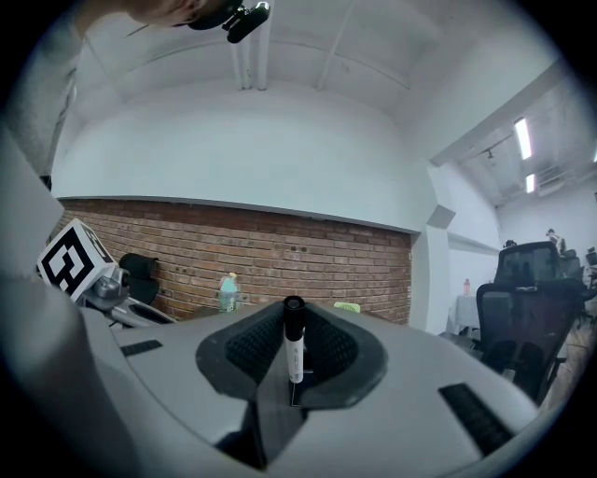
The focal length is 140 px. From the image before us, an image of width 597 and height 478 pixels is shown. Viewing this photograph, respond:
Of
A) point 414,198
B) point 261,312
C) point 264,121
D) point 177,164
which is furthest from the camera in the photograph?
point 414,198

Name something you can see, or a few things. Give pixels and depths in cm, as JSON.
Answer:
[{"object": "marker", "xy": [293, 341], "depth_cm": 10.6}]

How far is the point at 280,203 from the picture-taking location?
0.855 meters

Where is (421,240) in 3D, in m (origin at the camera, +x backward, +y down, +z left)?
(-1.031, 0.046, -1.120)

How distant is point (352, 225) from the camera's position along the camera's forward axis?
105.7 centimetres

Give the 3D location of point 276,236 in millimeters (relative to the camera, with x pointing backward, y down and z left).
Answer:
(-942, 9, 140)

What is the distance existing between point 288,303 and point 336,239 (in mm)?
953

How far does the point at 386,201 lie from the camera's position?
3.330ft

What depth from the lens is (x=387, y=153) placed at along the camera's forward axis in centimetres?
115.3

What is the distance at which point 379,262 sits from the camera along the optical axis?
1.039 meters

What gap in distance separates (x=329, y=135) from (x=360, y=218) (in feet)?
2.522

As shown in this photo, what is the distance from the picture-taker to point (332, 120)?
1.106 metres

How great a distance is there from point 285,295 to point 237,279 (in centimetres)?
33.1

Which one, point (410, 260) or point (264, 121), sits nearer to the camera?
point (264, 121)

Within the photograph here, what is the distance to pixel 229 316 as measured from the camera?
73 mm

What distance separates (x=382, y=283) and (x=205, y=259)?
4.390ft

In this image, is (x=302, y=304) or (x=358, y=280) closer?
(x=302, y=304)

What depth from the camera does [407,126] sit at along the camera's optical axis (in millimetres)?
1160
